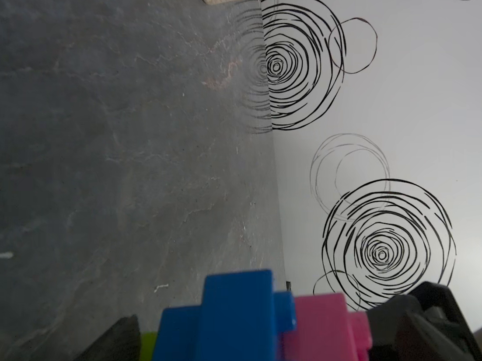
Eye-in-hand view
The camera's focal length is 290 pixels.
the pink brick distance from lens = 7.9 cm.
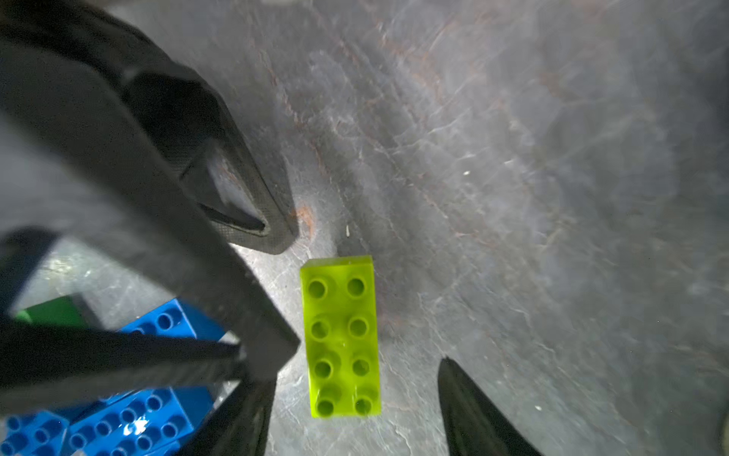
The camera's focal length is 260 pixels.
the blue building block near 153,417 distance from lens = 13.8 cm.
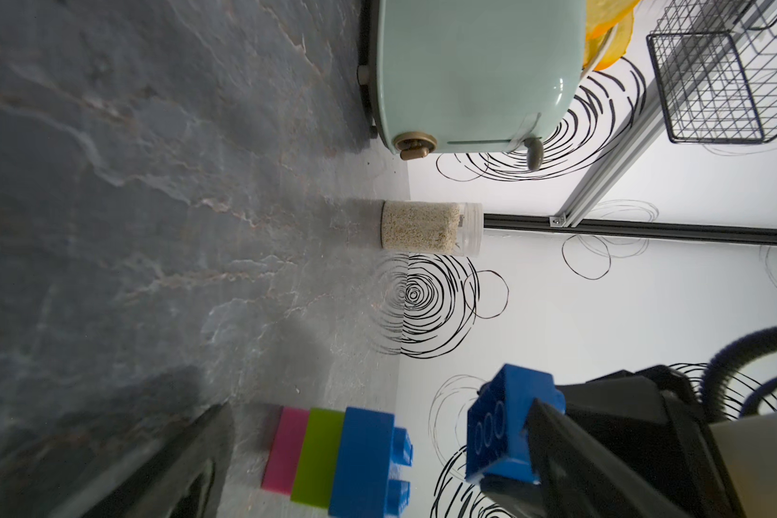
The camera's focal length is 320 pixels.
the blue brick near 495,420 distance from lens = 12.4 cm.
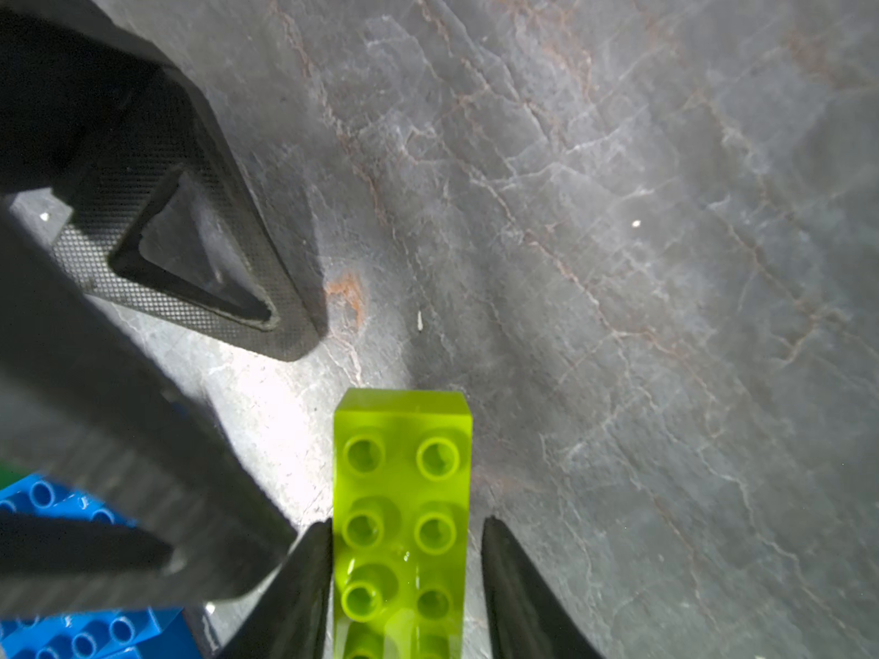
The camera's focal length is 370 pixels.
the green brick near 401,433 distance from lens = 8.4 cm.
